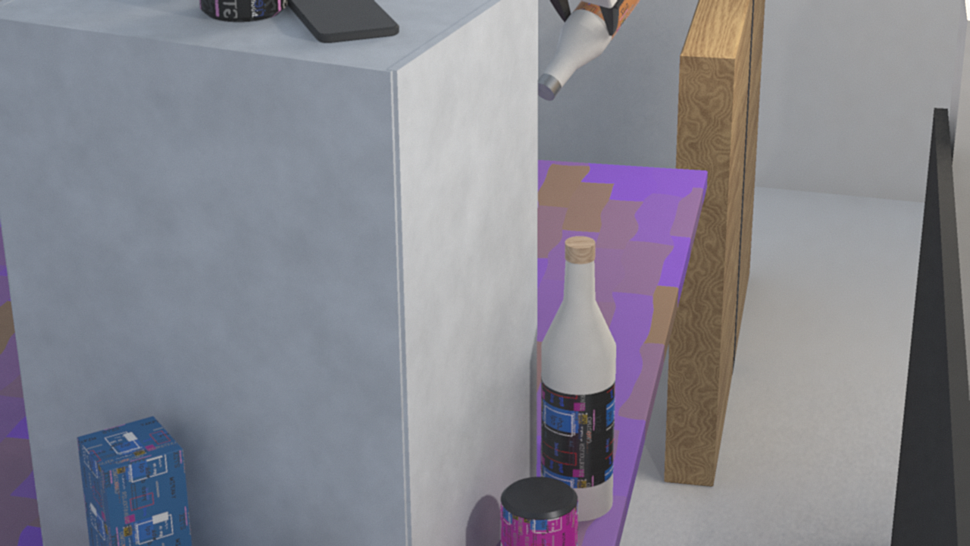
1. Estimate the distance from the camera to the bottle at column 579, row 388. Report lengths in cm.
~185 cm
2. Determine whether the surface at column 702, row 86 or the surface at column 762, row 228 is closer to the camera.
the surface at column 702, row 86
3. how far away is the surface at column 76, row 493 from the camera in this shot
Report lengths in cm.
~181 cm
